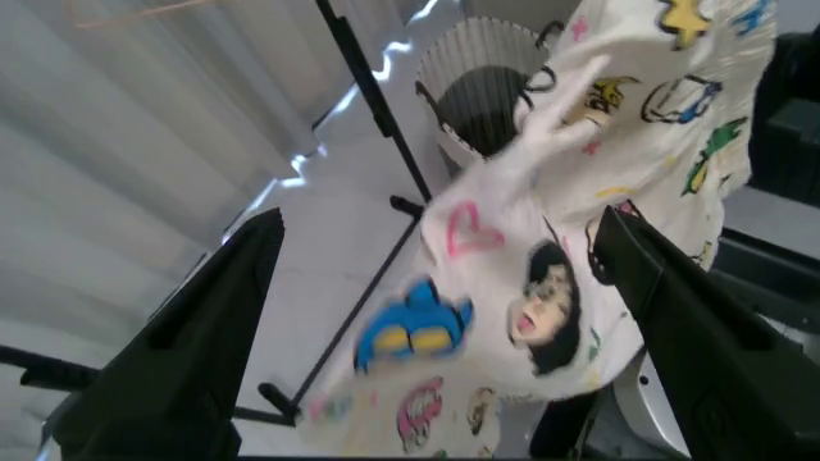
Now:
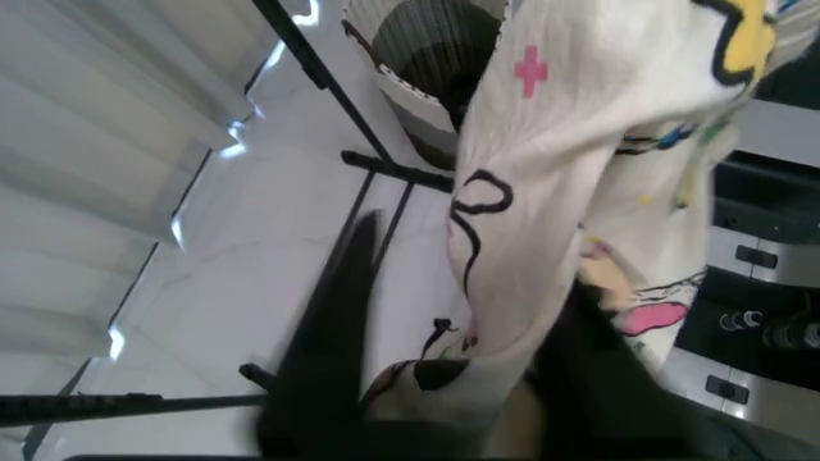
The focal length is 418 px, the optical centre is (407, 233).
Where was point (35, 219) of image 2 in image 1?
[112, 215]
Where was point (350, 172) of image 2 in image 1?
[395, 216]
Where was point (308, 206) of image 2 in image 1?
[352, 243]
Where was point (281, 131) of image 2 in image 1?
[339, 170]
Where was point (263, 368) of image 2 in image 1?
[281, 390]
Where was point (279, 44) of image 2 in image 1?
[351, 93]
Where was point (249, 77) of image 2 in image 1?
[317, 117]
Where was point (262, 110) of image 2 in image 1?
[325, 149]
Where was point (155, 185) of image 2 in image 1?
[218, 201]
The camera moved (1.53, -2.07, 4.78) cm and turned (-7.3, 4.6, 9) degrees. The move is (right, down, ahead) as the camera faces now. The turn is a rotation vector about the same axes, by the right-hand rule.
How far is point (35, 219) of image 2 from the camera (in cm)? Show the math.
Same point in image 1: (112, 215)
Lens distortion: too large to triangulate
Estimated depth ≈ 114.2 cm
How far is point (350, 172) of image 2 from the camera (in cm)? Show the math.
Same point in image 1: (395, 216)
Lens distortion: small
Corrected for the turn = (395, 216) rotated by (7.3, -4.6, -9) degrees = (354, 167)
Disparity in y = 167 - 172 = -5 px, too small to triangulate
Estimated depth ≈ 134.9 cm
